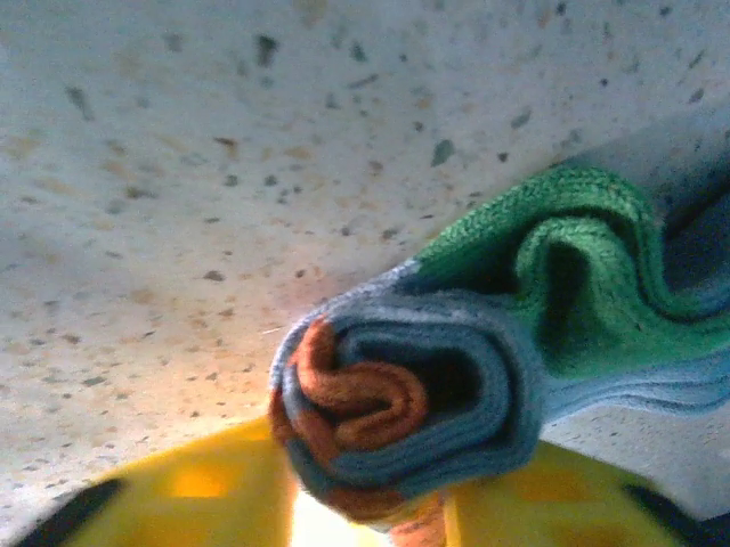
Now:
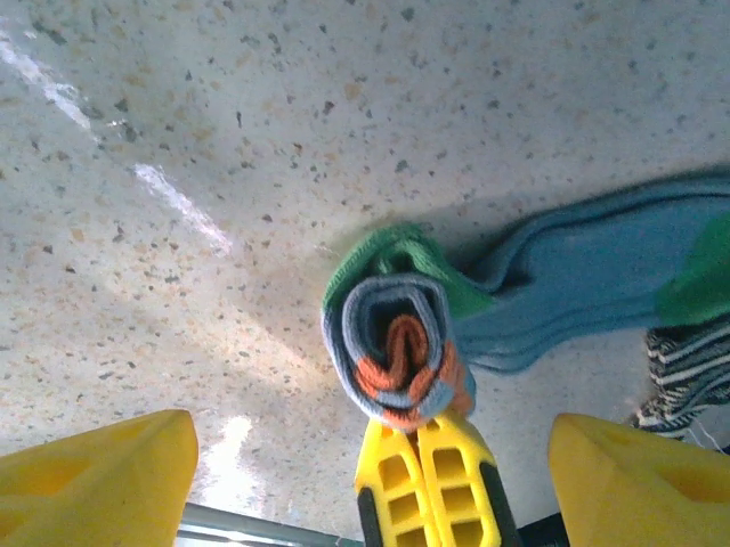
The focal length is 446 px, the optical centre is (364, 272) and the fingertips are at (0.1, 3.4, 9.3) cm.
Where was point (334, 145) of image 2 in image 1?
[301, 130]
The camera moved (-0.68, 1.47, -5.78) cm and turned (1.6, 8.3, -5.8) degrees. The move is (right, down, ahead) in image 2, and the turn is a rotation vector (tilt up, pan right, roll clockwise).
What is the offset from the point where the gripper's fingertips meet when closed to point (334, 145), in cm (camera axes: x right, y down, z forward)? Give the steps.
Match in image 1: (301, 130)
Lens distortion: small
With the camera's turn undone = (301, 130) rotated by (-1.6, -8.3, 5.8) degrees = (249, 131)
Parallax in x = 249 - 334 = -85 px
Pixels from centre = 249 - 364 = -115 px
Depth = (focal length * move right - pixels from centre * move ahead) / parallax = (446 * (-0.68) - (-115) * (-5.78)) / (-85) = (-303.28 - 664.7) / (-85) = -967.98 / (-85) = 11.4 cm
Right of the camera = (x - centre x) * depth / focal length = (334 - 364) * 11.4 / 446 = -0.8 cm
Down from the camera = (y - centre y) * depth / focal length = (145 - 272) * 11.4 / 446 = -3.2 cm
From the fingertips = (right, down, depth) - fingertips = (-0.8, -3.2, 11.4) - (0.1, 3.4, 9.3) = (-0.9, -6.6, 2.1) cm
Between the fingers? no
